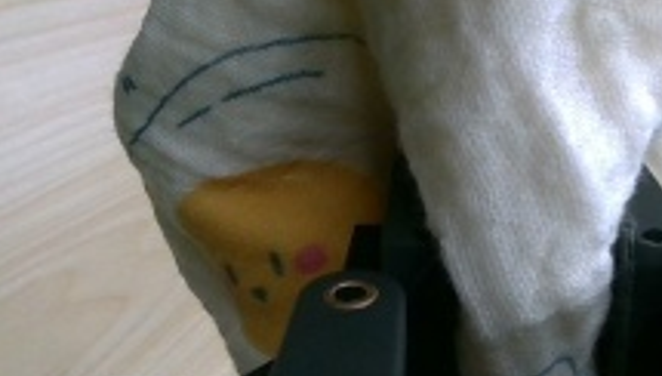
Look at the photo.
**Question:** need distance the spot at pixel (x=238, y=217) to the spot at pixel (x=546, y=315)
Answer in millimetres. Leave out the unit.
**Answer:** 45

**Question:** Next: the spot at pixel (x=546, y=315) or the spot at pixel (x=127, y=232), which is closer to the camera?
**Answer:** spot at pixel (x=546, y=315)

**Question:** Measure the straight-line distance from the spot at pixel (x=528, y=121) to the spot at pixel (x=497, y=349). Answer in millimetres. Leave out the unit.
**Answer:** 27

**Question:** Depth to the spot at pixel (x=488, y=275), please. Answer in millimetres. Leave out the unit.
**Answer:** 75

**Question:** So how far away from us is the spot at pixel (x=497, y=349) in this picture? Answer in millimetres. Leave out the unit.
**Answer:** 78

